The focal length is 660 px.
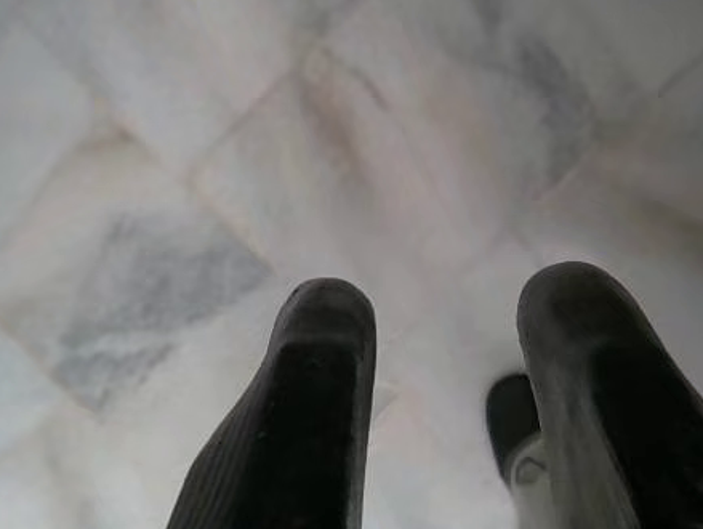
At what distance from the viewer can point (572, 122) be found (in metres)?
0.64

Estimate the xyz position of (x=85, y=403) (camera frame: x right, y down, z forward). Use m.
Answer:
(-0.277, 0.146, 0.715)

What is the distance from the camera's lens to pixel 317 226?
0.68 meters

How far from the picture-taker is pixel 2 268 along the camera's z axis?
29.11 inches

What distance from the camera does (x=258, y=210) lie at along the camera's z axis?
69.2 centimetres

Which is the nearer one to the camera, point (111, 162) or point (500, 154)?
point (500, 154)

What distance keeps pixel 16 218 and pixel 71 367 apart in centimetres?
17.0

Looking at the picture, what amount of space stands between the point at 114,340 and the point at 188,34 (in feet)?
1.08

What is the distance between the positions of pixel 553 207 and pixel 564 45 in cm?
16.1

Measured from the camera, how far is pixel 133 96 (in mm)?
719

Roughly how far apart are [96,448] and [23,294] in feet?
0.60

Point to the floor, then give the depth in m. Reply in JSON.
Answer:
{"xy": [208, 133], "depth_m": 0.703}

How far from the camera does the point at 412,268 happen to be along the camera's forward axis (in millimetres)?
663

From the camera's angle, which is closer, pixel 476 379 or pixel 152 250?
pixel 476 379

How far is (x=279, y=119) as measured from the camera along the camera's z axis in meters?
0.69

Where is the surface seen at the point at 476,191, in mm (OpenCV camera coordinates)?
(124, -72, 654)

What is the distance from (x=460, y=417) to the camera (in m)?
0.65
